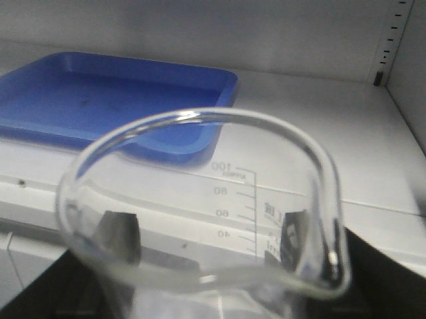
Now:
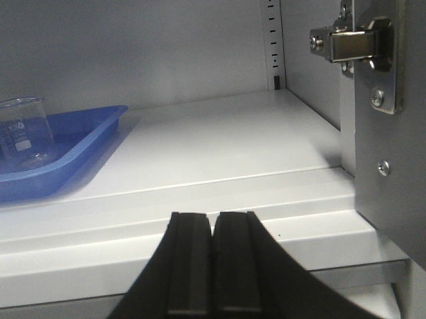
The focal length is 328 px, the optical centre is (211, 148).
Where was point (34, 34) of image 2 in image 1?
out of view
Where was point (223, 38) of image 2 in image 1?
[340, 22]
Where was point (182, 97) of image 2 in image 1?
[280, 68]
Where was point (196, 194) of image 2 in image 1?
hidden
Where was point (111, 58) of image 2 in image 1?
[225, 15]
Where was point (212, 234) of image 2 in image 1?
on the gripper
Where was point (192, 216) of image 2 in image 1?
on the gripper
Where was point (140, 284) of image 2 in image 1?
on the gripper
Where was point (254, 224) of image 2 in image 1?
on the gripper
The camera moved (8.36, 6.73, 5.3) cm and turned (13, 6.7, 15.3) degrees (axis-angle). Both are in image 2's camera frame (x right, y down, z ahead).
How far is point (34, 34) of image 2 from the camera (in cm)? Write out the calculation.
In image 1: out of view, so can't triangulate
Depth ≈ 57.4 cm
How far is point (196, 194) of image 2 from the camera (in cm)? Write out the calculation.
In image 1: hidden, so can't triangulate
Depth ≈ 24.9 cm
